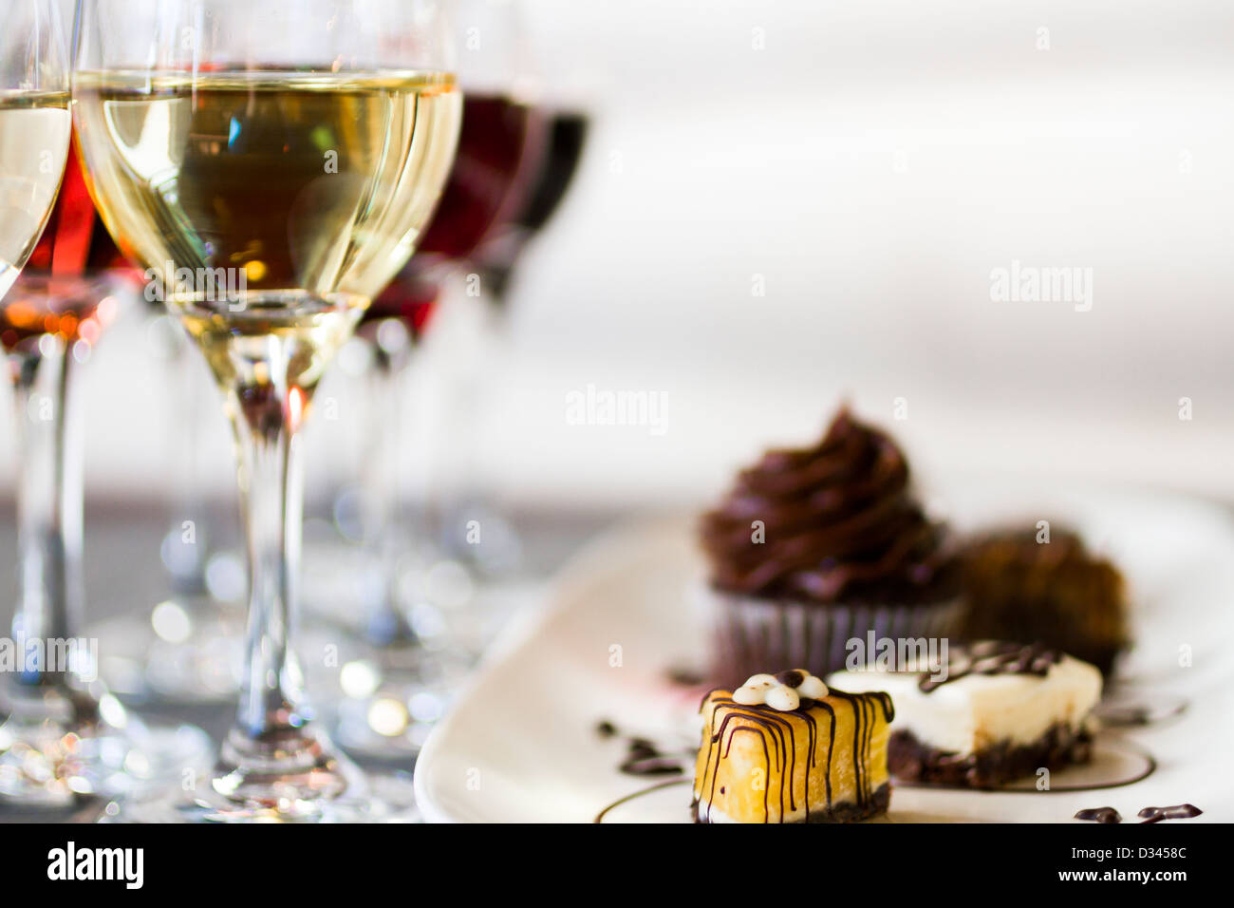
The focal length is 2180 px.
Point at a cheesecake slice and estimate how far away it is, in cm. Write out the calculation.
Position in the image: (986, 713)
Edge pixels: (828, 681), (1094, 706)
Apparent size = sqrt((1094 - 828)^2 + (706 - 681)^2) = 267 px
Physical size ≈ 4.7 cm
Distance = focal length * physical size / apparent size = 2180 * 4.7 / 267 = 38.4 cm
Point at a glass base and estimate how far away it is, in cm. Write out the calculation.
Position in the image: (319, 810)
Edge pixels: (102, 816), (415, 798)
Apparent size = sqrt((415 - 102)^2 + (816 - 798)^2) = 314 px
Physical size ≈ 5.2 cm
Distance = focal length * physical size / apparent size = 2180 * 5.2 / 314 = 36.1 cm
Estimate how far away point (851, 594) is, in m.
0.456
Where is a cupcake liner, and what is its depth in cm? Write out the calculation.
Position in the image: (811, 630)
Edge pixels: (715, 640), (959, 615)
Apparent size = sqrt((959 - 715)^2 + (640 - 615)^2) = 245 px
Physical size ≈ 5.2 cm
Distance = focal length * physical size / apparent size = 2180 * 5.2 / 245 = 46.3 cm
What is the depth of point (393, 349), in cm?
49.5
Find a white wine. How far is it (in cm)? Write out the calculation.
Position in the image: (267, 197)
Edge pixels: (93, 189), (433, 204)
Apparent size = sqrt((433 - 93)^2 + (204 - 189)^2) = 340 px
Physical size ≈ 5.5 cm
Distance = focal length * physical size / apparent size = 2180 * 5.5 / 340 = 35.3 cm
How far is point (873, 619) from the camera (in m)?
0.455
